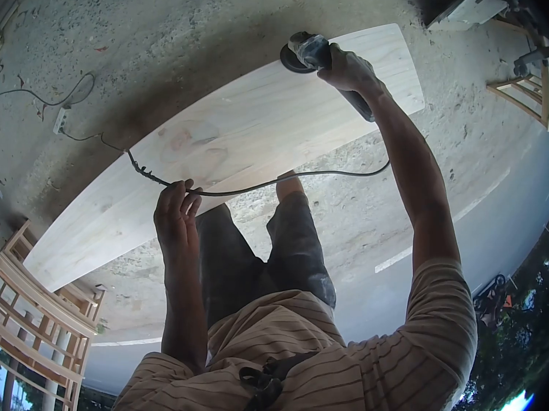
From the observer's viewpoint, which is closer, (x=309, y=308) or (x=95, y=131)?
(x=309, y=308)

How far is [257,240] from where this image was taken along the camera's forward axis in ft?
4.70

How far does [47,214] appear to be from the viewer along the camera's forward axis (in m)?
1.01

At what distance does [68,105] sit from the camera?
0.70 metres

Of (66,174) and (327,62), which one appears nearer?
(327,62)

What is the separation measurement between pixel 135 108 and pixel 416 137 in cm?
108.4

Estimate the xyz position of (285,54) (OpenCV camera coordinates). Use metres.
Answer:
(0.040, -0.375, 0.465)

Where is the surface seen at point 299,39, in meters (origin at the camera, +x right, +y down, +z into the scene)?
(0.067, -0.360, 0.390)

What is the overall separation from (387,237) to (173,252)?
169.2cm

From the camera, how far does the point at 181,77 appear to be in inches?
32.02

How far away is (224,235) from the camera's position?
25.40 inches

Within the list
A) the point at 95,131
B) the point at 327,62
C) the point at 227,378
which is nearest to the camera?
the point at 227,378

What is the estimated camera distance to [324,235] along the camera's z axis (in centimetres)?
151.2

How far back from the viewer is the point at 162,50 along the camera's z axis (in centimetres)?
69.6

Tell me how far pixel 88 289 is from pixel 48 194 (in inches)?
43.32

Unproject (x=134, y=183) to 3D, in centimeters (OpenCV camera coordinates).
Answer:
(-43.8, -7.2, 60.3)

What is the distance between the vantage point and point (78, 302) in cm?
159.7

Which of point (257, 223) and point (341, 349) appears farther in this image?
point (257, 223)

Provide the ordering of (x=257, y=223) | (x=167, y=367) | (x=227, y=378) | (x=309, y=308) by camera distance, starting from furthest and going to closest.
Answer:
(x=257, y=223), (x=309, y=308), (x=167, y=367), (x=227, y=378)

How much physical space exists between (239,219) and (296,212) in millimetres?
678

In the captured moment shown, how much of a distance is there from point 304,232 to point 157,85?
883mm

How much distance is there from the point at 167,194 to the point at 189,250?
0.341 ft

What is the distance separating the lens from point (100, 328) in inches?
78.79
